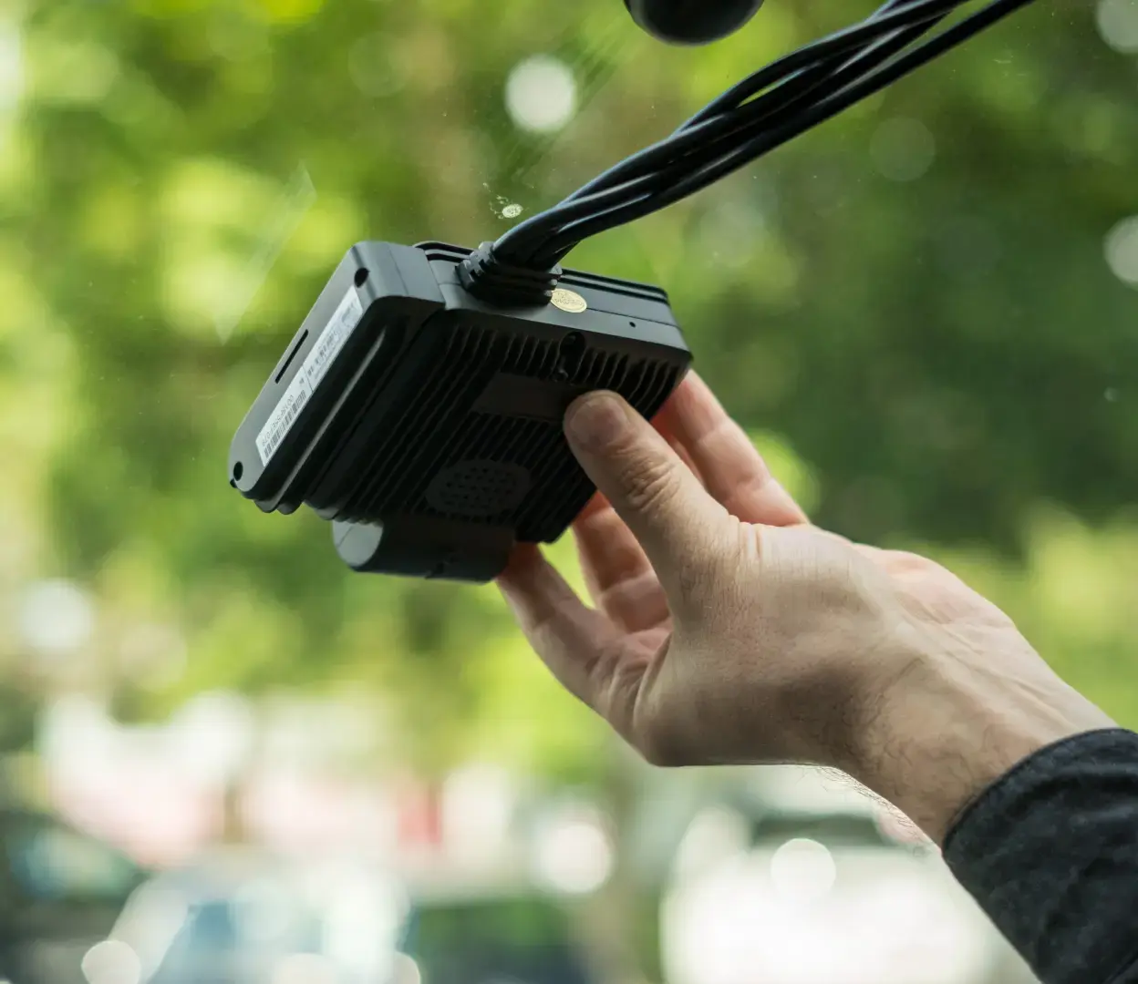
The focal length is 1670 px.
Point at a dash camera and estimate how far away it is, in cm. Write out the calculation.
Pixel: (448, 406)
Edge pixels: (232, 485), (673, 317)
Apparent size = √((673 - 232)² + (485 - 317)²) = 472 px
Real size ≈ 12.0 cm
Distance from the camera = focal length · real size / apparent size = 1670 · 12.0 / 472 = 42.5 cm
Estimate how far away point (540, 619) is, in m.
0.507
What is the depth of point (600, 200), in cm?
38.9
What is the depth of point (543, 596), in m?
0.506
